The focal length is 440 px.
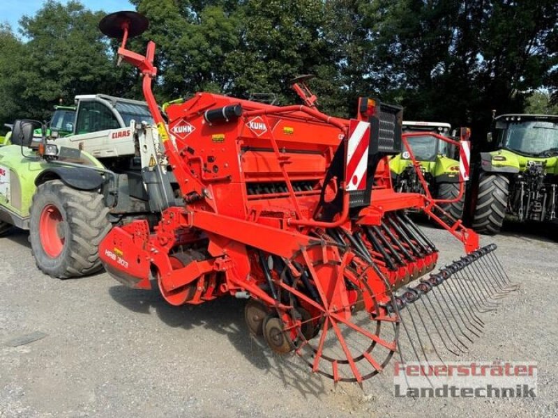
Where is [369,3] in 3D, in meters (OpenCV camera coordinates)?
(3.53, -8.02, 17.09)

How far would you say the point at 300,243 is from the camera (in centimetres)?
272

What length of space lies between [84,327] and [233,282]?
4.91 ft

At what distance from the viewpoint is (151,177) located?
4.39 metres

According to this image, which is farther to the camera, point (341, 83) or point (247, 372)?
point (341, 83)

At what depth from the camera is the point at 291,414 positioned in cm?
260

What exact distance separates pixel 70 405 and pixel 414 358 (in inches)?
92.4

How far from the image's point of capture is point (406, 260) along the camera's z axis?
3801 millimetres

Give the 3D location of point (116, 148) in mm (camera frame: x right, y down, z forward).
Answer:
(-1953, -727, 5273)

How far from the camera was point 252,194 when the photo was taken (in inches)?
145

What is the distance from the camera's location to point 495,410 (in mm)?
2676

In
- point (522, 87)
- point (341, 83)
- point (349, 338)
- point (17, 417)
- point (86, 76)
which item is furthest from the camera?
point (86, 76)

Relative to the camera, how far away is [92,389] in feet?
9.24

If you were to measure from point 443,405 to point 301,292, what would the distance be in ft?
3.63

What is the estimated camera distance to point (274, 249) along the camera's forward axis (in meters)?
2.86

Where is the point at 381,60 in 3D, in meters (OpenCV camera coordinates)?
(3.94, -5.72, 16.91)

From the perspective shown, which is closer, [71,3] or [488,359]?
[488,359]

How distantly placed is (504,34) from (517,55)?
0.76 metres

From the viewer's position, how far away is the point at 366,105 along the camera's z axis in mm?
2654

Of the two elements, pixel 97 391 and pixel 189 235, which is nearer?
pixel 97 391

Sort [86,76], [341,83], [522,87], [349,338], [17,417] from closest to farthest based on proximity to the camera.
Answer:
[17,417]
[349,338]
[522,87]
[341,83]
[86,76]

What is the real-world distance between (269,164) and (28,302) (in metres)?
2.75

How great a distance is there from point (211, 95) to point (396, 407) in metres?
2.53
